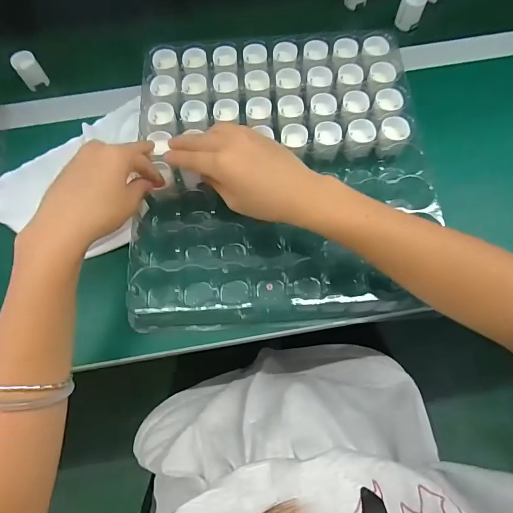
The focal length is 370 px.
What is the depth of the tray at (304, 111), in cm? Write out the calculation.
Opposite edges: (133, 223), (444, 221)
True span ≈ 33.8 cm
Apparent span = √((444 − 133)² + (223 − 221)²) = 311 px
Depth = focal length × true span ÷ apparent span = 370 × 33.8 ÷ 311 = 40.2 cm
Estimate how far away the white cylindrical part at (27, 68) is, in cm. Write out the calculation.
Opposite edges: (22, 50), (46, 87)
True span ≈ 5.7 cm
Apparent span = √((46 − 22)² + (87 − 50)²) = 44 px
Depth = focal length × true span ÷ apparent span = 370 × 5.7 ÷ 44 = 47.9 cm
